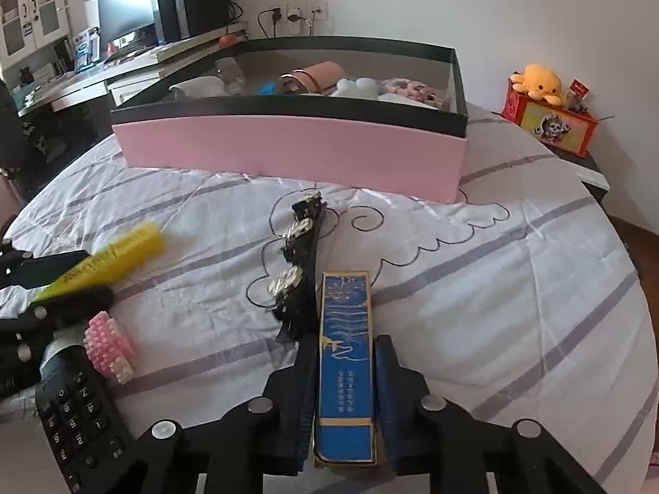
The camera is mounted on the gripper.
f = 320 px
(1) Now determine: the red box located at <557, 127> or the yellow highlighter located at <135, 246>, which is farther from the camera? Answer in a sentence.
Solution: Of the two, the red box located at <557, 127> and the yellow highlighter located at <135, 246>, the farther is the red box.
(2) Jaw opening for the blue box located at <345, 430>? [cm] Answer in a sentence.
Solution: The real width of the blue box located at <345, 430> is roughly 1.7 cm.
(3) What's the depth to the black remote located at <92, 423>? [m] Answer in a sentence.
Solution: Measured from the camera, the black remote located at <92, 423> is 0.085 m away.
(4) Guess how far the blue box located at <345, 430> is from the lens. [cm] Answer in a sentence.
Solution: The estimated depth of the blue box located at <345, 430> from the camera is 8.8 cm.
